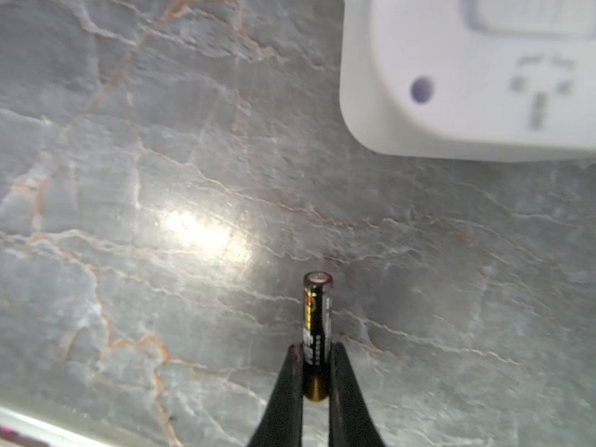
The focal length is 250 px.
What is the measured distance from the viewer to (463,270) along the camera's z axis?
0.097m

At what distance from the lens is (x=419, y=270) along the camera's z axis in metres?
0.098

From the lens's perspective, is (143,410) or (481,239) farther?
(143,410)

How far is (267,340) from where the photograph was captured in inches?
4.18

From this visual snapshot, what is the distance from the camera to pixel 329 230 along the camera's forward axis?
0.096 m

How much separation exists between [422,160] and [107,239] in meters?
0.121

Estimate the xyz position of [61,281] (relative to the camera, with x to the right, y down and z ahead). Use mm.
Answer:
(-92, 21, 104)

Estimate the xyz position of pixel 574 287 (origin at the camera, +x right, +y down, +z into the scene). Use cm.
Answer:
(11.3, 2.4, 9.7)

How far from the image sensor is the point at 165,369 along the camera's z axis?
0.111 meters

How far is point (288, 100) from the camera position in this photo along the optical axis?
88 mm

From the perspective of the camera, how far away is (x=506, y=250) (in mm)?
95

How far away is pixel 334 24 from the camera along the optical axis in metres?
0.083

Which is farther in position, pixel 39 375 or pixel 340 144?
pixel 39 375

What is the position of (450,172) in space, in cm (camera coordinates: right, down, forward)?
(5.7, -1.8, 9.0)

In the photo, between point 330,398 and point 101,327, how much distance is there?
0.310 feet

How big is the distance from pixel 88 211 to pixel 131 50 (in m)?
0.056

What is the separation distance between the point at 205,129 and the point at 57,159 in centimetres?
5.4

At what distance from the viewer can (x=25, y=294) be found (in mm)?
106

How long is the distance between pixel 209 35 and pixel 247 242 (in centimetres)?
6.7

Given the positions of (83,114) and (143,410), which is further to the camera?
(143,410)

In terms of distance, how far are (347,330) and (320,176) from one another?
0.196 ft
